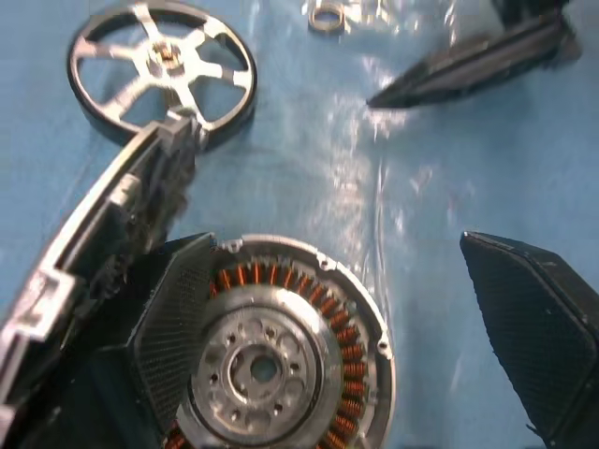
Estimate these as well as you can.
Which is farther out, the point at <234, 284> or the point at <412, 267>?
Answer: the point at <412, 267>
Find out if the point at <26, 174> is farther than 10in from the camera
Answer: no
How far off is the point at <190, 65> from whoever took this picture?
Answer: 6.4in
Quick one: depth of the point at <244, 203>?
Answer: 6.9in
